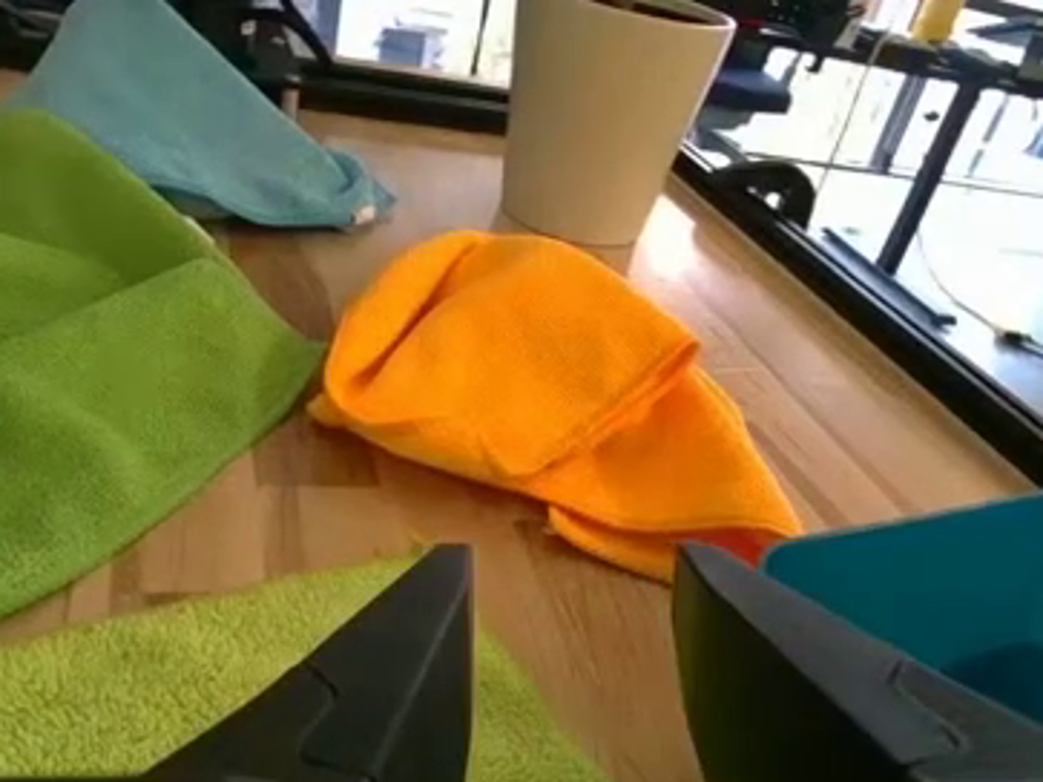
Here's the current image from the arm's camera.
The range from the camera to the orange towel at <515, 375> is 14.4 in.
